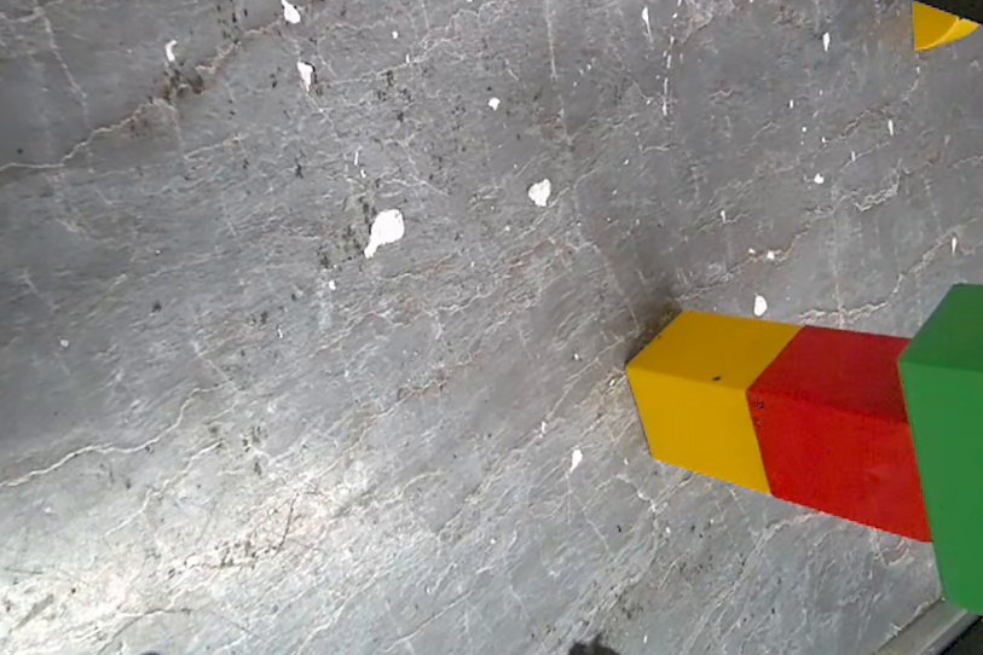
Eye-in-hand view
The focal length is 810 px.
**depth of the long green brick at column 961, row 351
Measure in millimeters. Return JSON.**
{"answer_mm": 167}

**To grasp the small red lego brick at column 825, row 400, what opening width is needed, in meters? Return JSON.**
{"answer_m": 0.035}

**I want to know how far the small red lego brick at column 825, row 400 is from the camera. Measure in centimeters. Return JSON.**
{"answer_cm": 19.4}

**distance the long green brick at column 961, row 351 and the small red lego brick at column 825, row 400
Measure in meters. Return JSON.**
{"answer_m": 0.033}

